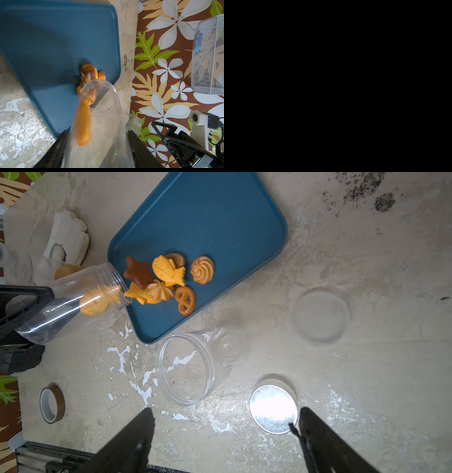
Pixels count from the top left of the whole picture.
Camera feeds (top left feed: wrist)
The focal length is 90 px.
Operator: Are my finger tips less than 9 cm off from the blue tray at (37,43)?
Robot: no
